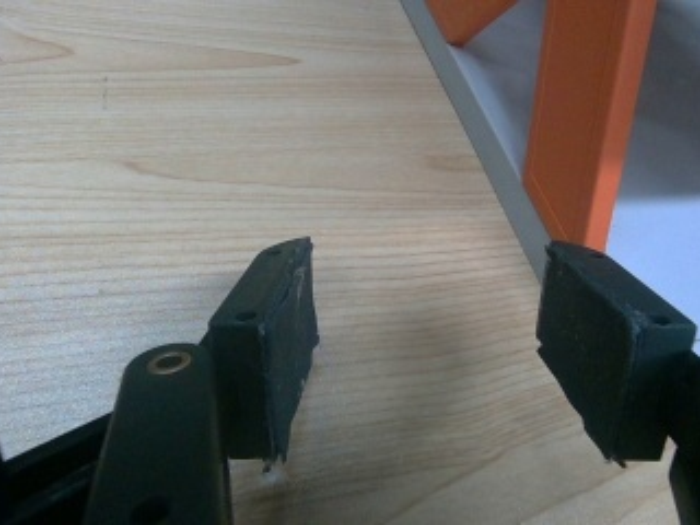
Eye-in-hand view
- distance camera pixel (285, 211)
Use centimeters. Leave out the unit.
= 13.6
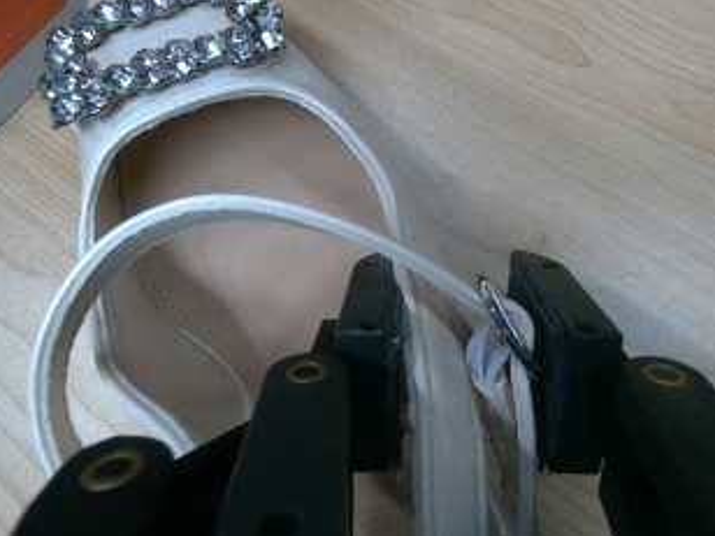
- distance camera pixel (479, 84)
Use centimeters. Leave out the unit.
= 15.5
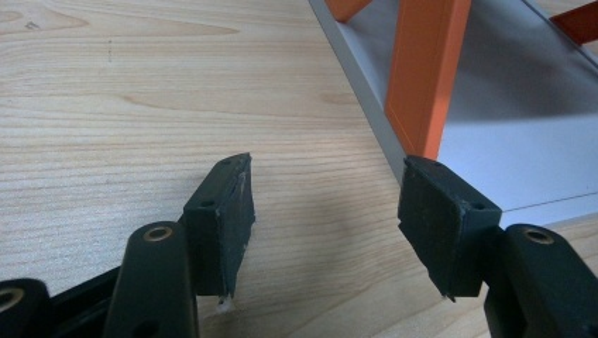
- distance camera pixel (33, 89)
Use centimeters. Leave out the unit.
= 11.9
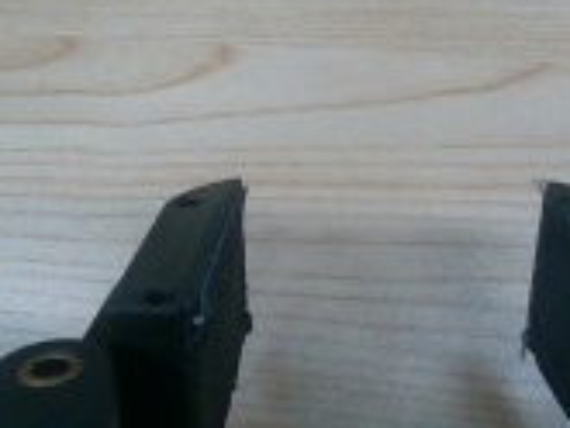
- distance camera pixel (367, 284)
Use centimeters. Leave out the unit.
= 12.9
